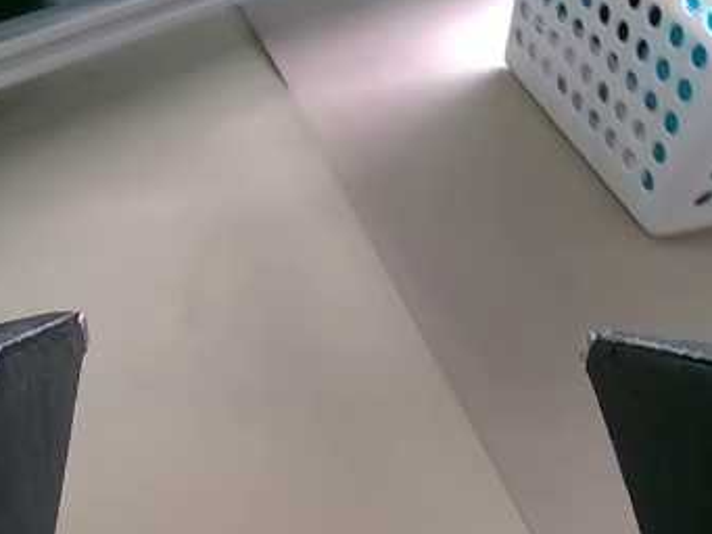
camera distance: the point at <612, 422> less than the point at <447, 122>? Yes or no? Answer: yes
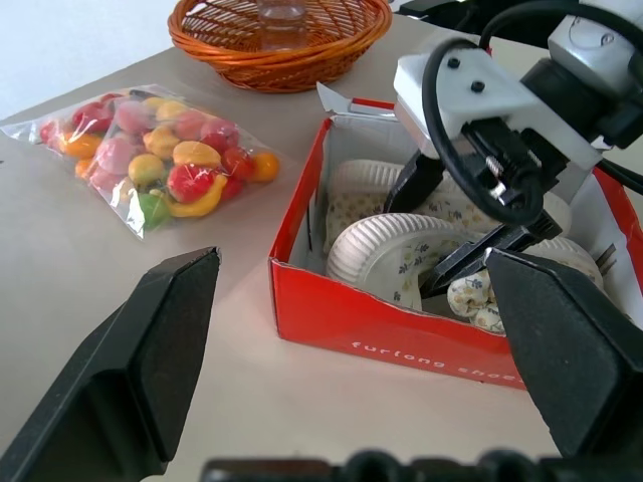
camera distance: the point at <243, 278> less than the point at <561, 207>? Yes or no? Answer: no
